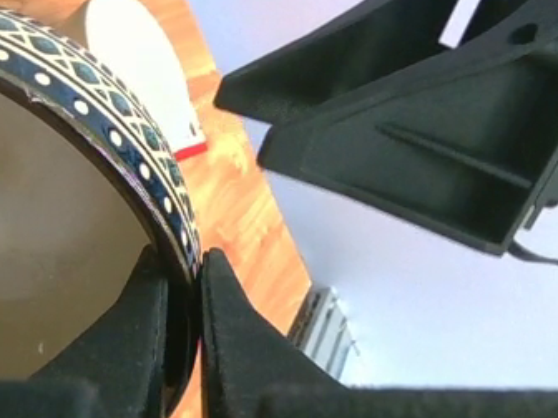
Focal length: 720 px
Q: Which has the lower depth value, point (x=377, y=161) or point (x=450, y=312)?
A: point (x=377, y=161)
Q: Which has the lower depth value, point (x=291, y=108) or point (x=509, y=123)?
A: point (x=509, y=123)
Q: Which has the lower depth value, point (x=113, y=32) or point (x=552, y=189)?
A: point (x=552, y=189)
Q: depth from camera for point (x=464, y=140)
(Unit: cm)
A: 22.3 cm
Q: Calculate the distance from point (x=377, y=161) to point (x=509, y=123). (Unit: cm)
A: 4.2 cm
Q: For the log: distance between point (x=291, y=108) and point (x=113, y=32)? (Unit: cm)
A: 22.7 cm
